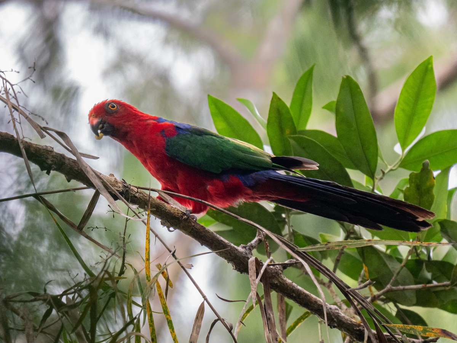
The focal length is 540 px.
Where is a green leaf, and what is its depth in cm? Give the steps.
Location: (356, 127)
Edges: (344, 77), (372, 178)
Span in pixels = √((372 - 344)² + (178 - 77)²) = 105 px
True span ≈ 11.0 cm
Depth = focal length × true span / span in pixels = 540 × 11.0 / 105 = 56.6 cm
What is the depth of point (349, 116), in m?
0.562
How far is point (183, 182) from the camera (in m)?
0.618
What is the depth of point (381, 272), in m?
0.556
